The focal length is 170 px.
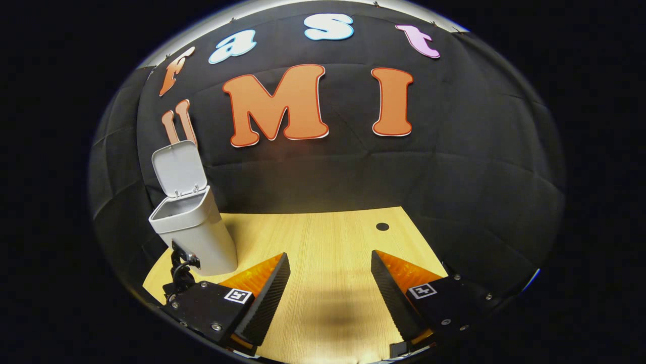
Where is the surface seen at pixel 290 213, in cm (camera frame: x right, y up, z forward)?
(-14.4, -13.5, 70.0)

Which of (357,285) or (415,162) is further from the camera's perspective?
(415,162)

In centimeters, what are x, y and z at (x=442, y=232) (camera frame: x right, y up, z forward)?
(71.0, -31.0, 75.4)

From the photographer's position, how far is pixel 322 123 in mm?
494

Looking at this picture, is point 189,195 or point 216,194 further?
point 216,194

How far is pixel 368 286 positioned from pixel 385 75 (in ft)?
2.426

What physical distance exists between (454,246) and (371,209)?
0.767m

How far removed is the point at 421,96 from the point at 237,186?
2.690ft

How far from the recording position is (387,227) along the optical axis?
57.7cm

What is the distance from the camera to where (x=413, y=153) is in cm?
54.3

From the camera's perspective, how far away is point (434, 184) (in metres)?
0.607

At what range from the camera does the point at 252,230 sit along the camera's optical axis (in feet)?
2.047

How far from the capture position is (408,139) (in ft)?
1.688

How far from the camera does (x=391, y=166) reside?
0.574m

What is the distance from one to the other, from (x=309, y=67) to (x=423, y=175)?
0.626m

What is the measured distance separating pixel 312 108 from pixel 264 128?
17.8cm

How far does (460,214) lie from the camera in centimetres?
69.0

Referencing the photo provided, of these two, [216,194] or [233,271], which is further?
[216,194]

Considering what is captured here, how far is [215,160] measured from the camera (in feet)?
1.799

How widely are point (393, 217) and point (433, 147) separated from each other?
0.365m

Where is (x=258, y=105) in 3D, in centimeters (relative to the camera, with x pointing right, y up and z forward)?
(-21.7, 30.5, 45.3)
